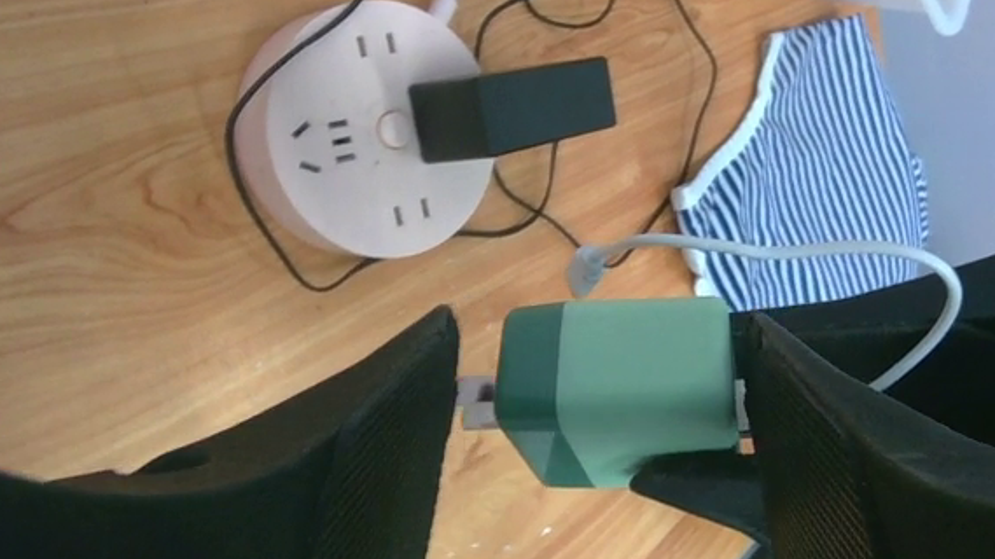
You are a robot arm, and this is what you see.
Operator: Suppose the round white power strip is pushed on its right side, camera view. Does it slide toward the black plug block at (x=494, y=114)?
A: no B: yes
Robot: A
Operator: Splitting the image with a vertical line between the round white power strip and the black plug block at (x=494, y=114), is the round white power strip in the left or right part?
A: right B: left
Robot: B
